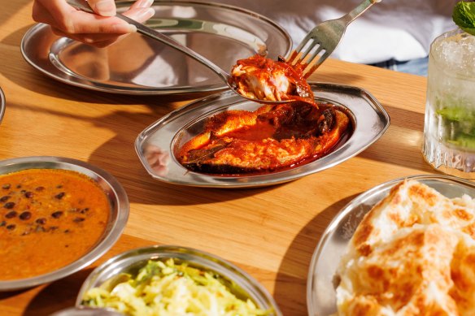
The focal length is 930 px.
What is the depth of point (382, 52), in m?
1.079
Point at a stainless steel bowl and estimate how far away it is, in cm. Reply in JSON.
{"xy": [180, 255], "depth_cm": 65.8}
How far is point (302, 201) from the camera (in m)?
0.748
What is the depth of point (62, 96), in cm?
88.6
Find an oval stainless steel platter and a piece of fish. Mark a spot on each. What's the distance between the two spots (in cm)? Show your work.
Oval stainless steel platter: pixel (206, 107), depth ≈ 84.3 cm
Piece of fish: pixel (264, 138), depth ≈ 80.1 cm
Difference across the image ≈ 5.9 cm
Depth difference = 84.3 - 80.1 = 4.2 cm
Distance = sqrt(difference across the image^2 + depth difference^2) = sqrt(5.9^2 + 4.2^2) = 7.2 cm
